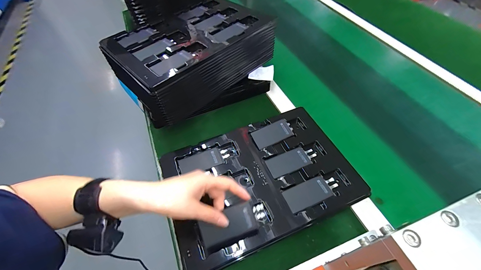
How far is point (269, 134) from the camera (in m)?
0.46
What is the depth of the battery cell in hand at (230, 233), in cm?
33.3
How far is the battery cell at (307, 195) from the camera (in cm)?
39.1
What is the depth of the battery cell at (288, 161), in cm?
43.0
